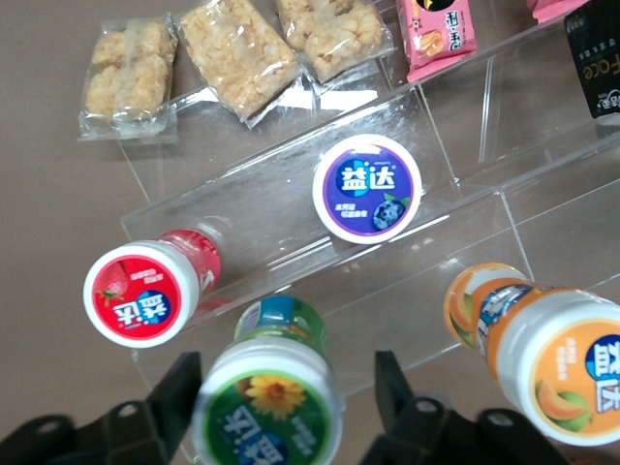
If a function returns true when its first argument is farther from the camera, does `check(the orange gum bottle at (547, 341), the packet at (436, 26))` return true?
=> No
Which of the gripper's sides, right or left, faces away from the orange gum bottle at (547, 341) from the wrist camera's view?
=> Left
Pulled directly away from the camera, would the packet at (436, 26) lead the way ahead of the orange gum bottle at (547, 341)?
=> Yes
